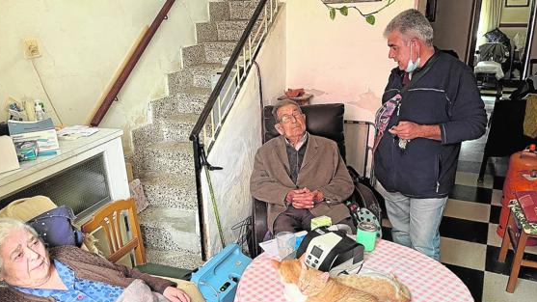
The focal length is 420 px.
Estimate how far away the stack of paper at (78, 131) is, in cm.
224.4
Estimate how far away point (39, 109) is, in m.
2.173
